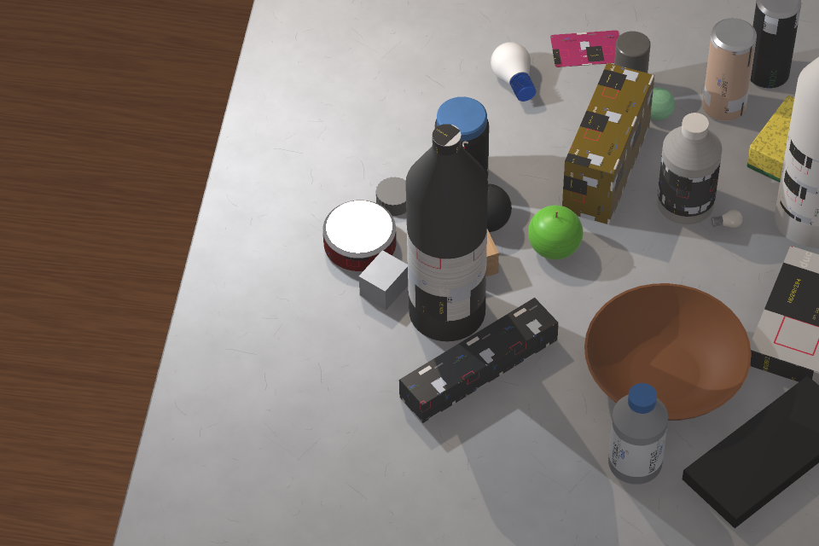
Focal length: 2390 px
Operator: Please estimate how far the cap at (392, 195) lies from the surface at (734, 380).
Robot: 0.47 m
Operator: Estimate how far from the lens the bottle at (638, 435) is.
Robot: 2.52 m
Operator: How much distance separates the camera from the bulb at (514, 69)?
Robot: 2.91 m
Operator: Estimate how far from the lens the card at (584, 48) is.
Robot: 2.98 m
Operator: Camera-to-cap at (392, 195) range?
Robot: 2.81 m
Operator: Quick check: how far is the bulb at (514, 69) from the bottle at (638, 435)?
Robot: 0.58 m
